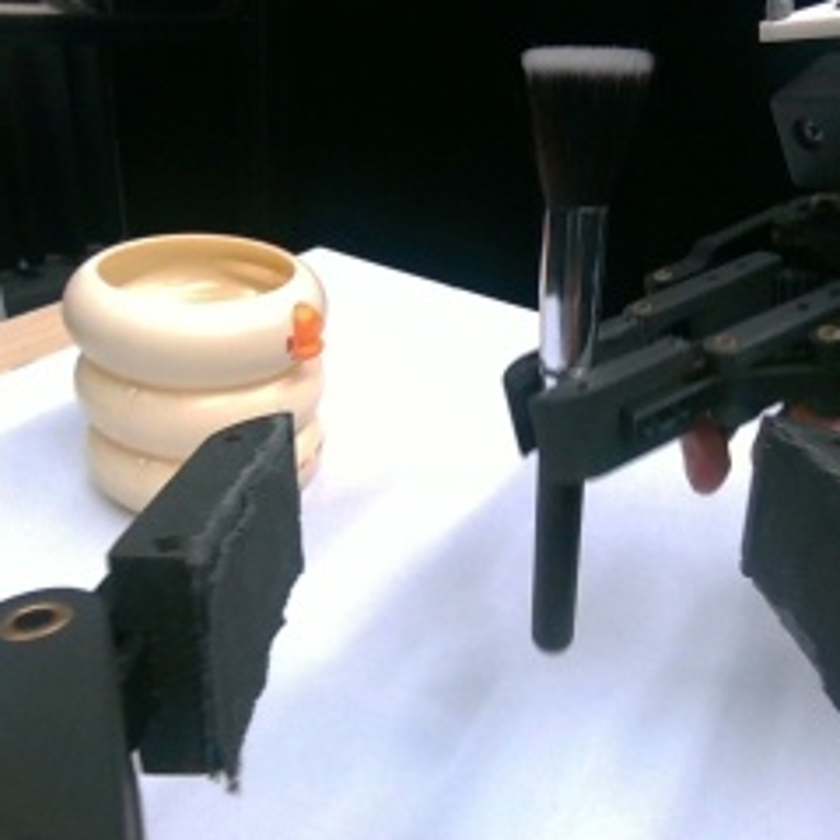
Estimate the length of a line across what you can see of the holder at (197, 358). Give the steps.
True size ≈ 10.0 cm
Edges: (74, 385), (323, 344)
Size in the image = √((323 − 74)² + (385 − 344)²) = 252 px
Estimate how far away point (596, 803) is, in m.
0.23
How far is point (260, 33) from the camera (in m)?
1.33
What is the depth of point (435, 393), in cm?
44.0
